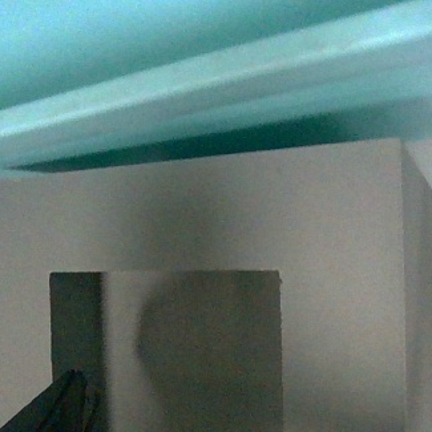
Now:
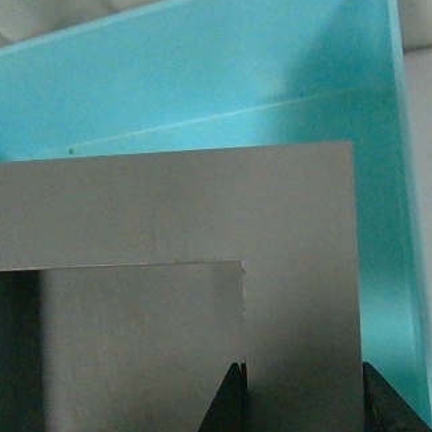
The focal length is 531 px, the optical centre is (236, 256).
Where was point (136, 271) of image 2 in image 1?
moved
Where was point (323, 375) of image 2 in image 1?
moved
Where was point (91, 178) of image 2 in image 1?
moved
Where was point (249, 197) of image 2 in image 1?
moved
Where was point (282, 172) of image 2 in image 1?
moved
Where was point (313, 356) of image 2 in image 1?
moved
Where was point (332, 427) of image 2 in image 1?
moved
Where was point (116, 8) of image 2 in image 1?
out of view
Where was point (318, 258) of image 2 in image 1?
moved
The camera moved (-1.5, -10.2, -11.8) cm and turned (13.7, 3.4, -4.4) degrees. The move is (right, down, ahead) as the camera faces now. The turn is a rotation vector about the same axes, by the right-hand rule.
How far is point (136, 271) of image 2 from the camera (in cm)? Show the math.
Same point in image 1: it moved, so can't triangulate
Depth ≈ 10.9 cm
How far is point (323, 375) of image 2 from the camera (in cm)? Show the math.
Same point in image 1: it moved, so can't triangulate
Depth ≈ 8.8 cm
